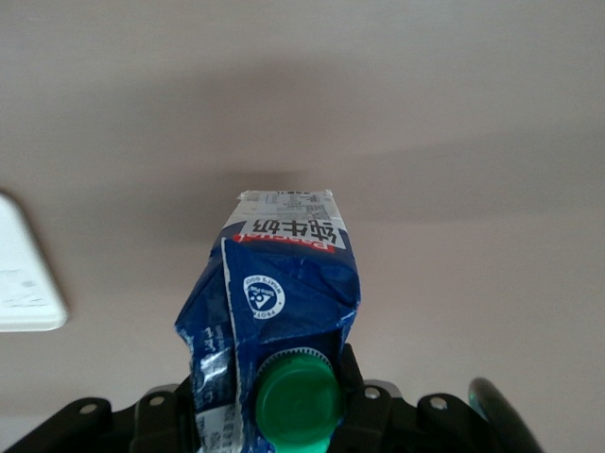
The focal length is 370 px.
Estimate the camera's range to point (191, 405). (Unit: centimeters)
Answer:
11.5 centimeters
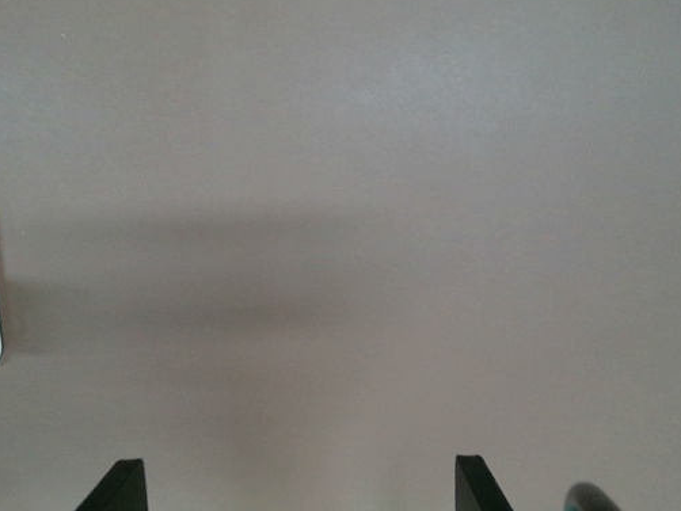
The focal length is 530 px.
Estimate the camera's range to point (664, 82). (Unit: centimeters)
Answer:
55.3 centimeters
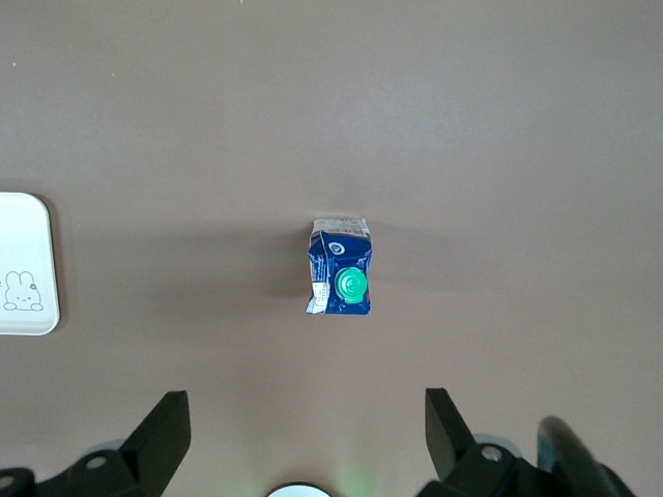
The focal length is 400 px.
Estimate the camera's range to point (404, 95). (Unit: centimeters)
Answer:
55.5 centimeters
